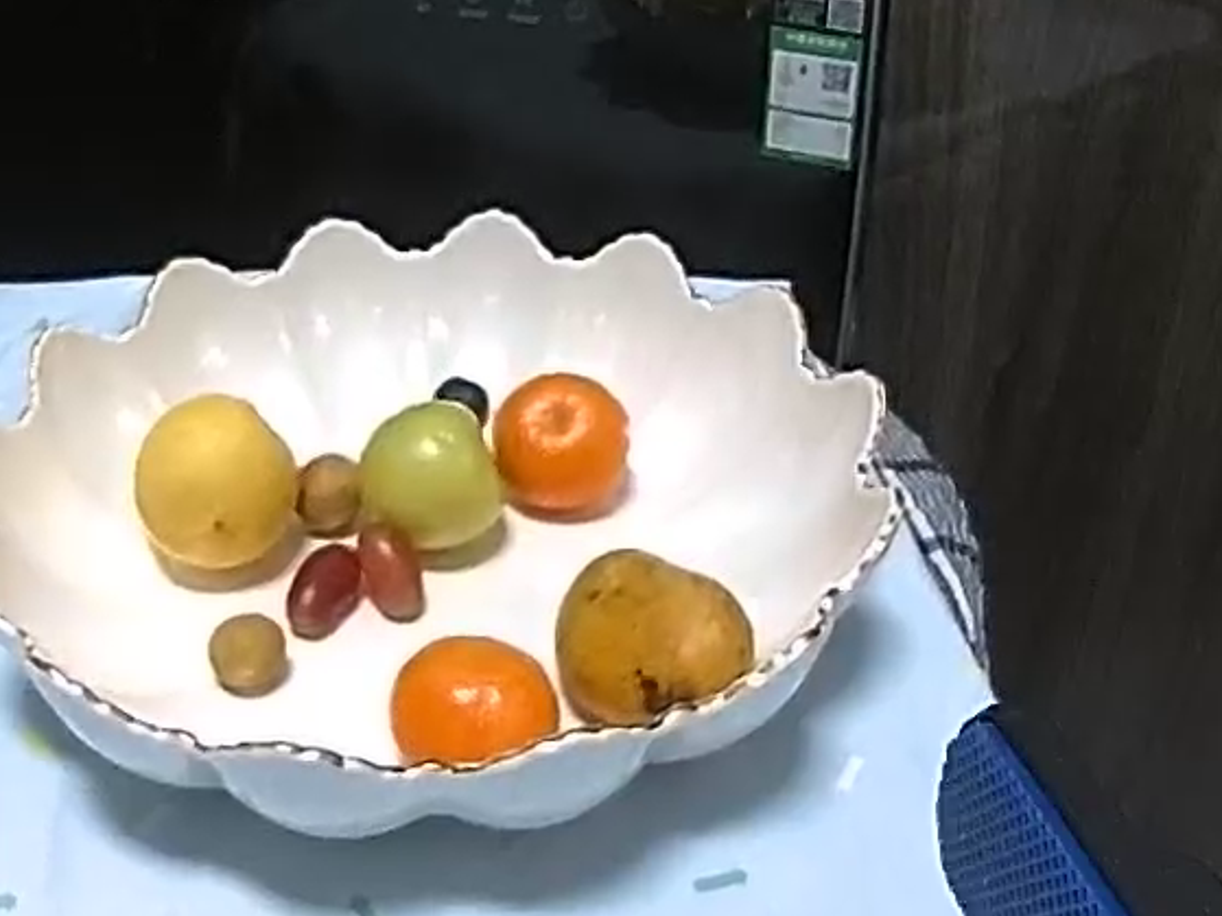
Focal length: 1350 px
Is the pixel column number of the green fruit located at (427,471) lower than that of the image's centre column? Yes.
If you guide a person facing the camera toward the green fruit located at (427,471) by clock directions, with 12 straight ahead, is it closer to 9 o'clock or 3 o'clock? 3 o'clock.
